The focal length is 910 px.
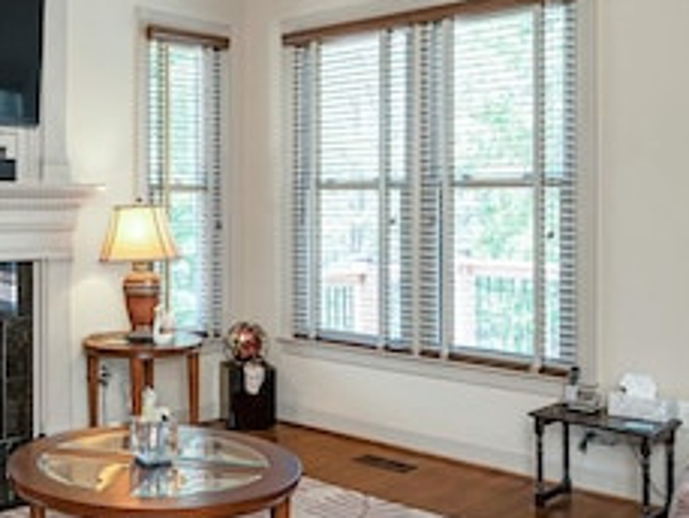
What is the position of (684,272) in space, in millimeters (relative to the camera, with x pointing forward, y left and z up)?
(4411, -1409, -50)

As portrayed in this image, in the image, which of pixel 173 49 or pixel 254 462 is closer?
pixel 254 462

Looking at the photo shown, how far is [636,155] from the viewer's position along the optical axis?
451cm

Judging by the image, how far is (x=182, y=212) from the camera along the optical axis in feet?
17.5

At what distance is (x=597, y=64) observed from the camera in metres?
4.57

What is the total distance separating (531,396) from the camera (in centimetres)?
480

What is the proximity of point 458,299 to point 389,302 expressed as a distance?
40 cm

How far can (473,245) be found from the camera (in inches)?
197

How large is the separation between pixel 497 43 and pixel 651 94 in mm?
785

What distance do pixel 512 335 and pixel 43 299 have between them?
237 cm

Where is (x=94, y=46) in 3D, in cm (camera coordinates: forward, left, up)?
(472, 134, 115)

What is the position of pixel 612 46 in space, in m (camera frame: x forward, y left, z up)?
(4.53, -1.17, 0.98)

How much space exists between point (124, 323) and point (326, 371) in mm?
1240

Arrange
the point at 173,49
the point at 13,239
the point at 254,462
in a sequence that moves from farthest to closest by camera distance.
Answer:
the point at 173,49, the point at 13,239, the point at 254,462

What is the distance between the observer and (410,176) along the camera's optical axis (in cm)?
515

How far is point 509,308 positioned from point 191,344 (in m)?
1.61

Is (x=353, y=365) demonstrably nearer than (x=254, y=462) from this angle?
No

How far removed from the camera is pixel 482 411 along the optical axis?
495 cm

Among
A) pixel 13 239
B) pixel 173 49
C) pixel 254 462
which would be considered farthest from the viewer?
pixel 173 49

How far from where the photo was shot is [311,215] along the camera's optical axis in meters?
5.54

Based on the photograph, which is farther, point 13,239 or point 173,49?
point 173,49

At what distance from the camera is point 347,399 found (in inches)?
213

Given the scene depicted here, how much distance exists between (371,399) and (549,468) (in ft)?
3.26
